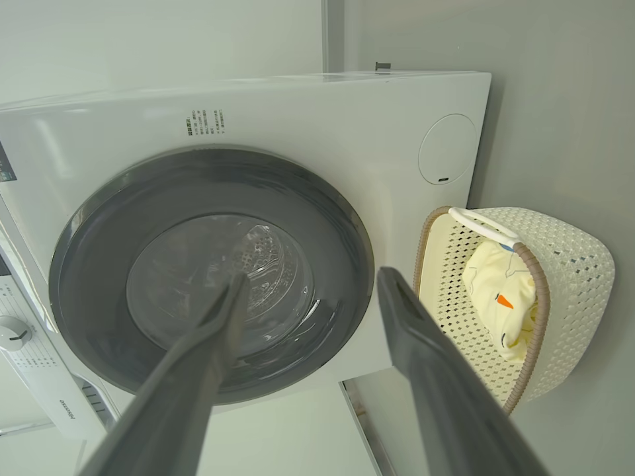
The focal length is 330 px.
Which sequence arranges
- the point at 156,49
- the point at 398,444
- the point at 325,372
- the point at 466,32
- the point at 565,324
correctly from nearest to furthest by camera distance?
the point at 565,324 → the point at 466,32 → the point at 325,372 → the point at 156,49 → the point at 398,444

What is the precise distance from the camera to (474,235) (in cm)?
52.0

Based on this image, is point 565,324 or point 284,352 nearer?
point 565,324

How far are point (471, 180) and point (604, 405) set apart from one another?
37.2cm

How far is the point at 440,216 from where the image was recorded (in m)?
0.473

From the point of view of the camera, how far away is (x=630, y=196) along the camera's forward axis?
35.0 cm

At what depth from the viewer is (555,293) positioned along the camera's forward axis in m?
0.340

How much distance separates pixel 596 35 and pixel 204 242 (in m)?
0.555

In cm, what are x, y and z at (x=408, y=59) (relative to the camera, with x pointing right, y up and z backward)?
(20.0, 39.1, -72.4)

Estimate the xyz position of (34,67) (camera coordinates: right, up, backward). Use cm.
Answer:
(-67.3, 40.6, -75.3)

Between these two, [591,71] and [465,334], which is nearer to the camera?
[591,71]

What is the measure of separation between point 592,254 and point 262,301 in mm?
470

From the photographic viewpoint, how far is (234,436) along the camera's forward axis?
1267mm

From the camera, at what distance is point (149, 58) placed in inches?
32.53

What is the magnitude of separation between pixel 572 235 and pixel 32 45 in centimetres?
111.9

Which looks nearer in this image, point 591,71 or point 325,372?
point 591,71

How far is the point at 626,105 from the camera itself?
33.7 centimetres

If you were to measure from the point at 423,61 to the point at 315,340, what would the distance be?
592 mm

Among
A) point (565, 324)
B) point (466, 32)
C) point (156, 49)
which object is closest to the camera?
point (565, 324)

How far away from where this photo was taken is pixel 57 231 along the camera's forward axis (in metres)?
0.400

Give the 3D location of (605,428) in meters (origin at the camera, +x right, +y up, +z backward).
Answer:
(0.374, -0.248, -0.415)

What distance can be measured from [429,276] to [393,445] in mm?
931

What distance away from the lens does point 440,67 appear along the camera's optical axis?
2.036 ft
